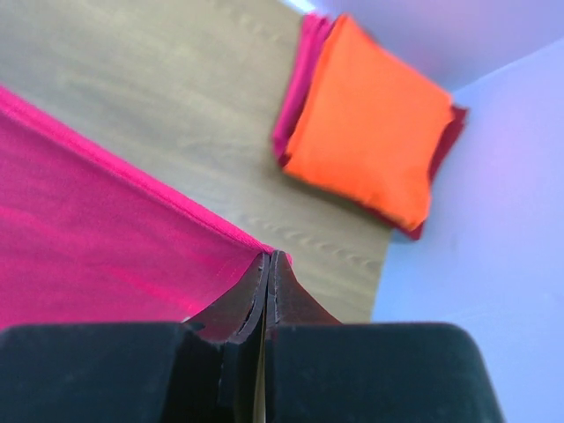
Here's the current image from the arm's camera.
Where in the image do you see the vivid orange folded shirt, and how far from the camera (in centimeters)? If it isn't there, say "NOT_FOUND".
(370,119), 43.5 centimetres
Give a pixel on a darker red folded shirt, and its distance along the optical axis in centimeters. If it isn't there, say "NOT_FOUND".
(454,123), 48.7 centimetres
